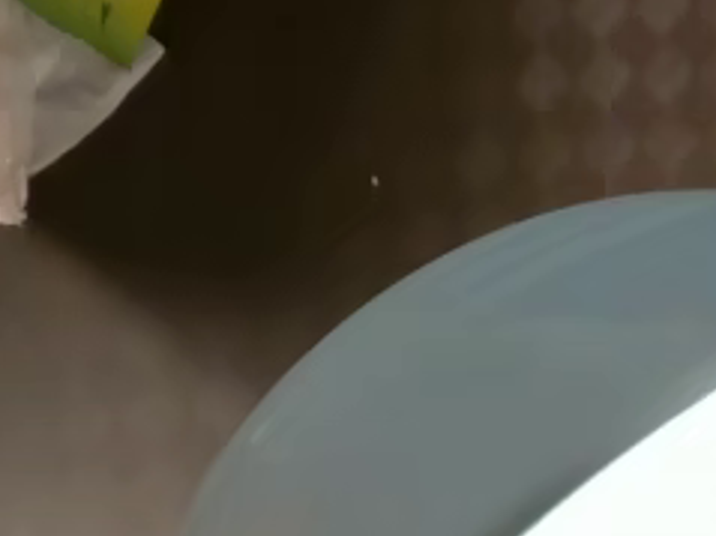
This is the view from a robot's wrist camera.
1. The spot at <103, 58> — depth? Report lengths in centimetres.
I'd estimate 20.7 centimetres.
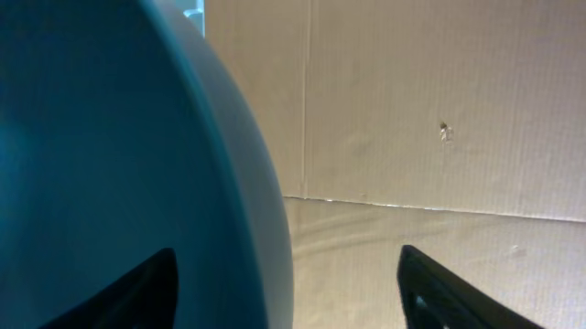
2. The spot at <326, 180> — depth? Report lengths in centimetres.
I'd estimate 45.1 centimetres.
